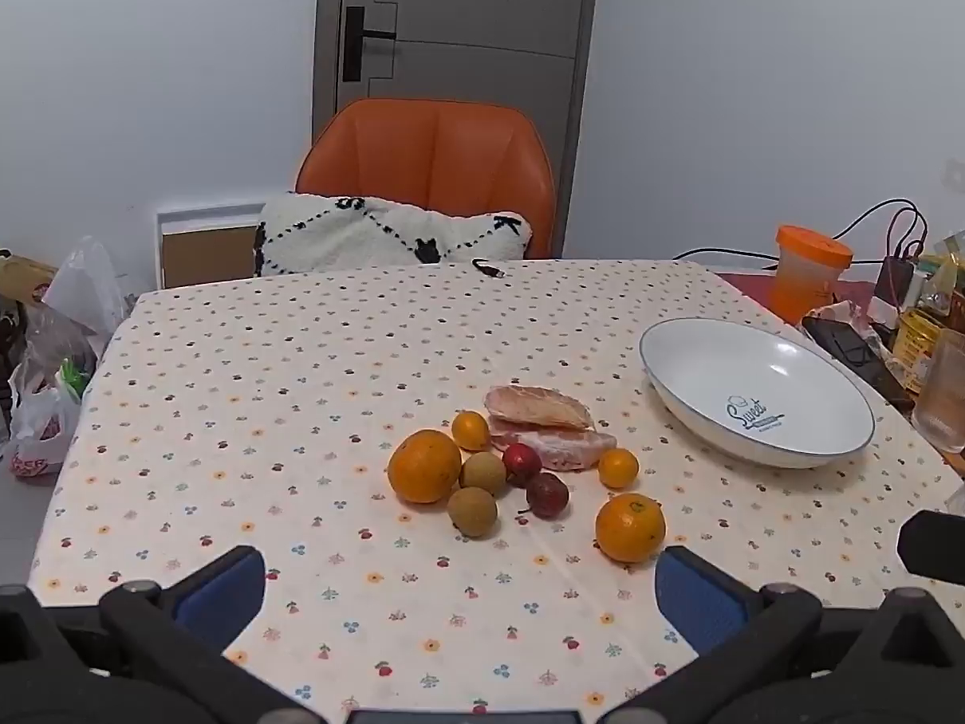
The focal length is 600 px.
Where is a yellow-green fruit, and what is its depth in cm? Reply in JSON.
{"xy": [470, 509], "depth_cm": 31.8}
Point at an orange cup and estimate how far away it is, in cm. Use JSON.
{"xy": [812, 261], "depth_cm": 60.4}
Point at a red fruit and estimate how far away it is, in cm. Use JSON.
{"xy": [519, 458], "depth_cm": 35.7}
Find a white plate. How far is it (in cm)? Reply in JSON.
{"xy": [763, 398], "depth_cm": 47.3}
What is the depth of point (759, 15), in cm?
102.5
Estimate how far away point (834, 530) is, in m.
0.344
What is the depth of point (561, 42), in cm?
167.7
